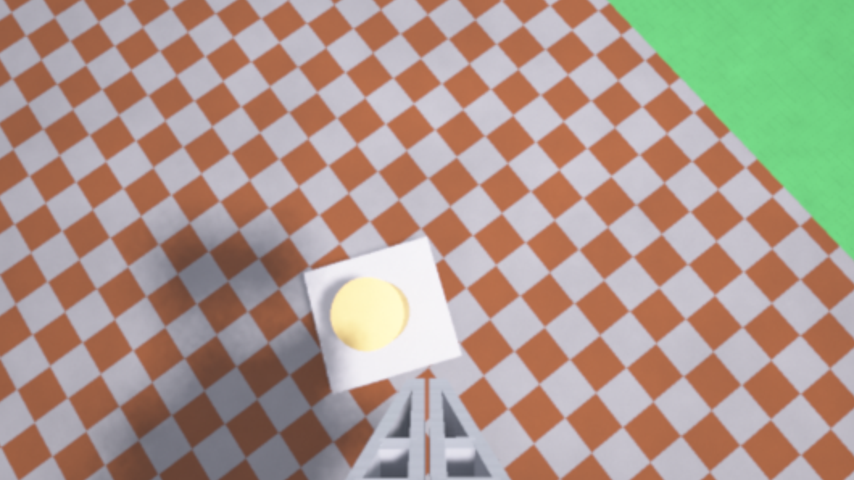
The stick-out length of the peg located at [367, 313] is 1.6 inches.
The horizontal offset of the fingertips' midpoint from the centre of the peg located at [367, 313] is 1.3 inches.
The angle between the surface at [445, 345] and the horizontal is 0°.
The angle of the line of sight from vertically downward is 7°.
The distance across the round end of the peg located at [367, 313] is 1.2 inches.
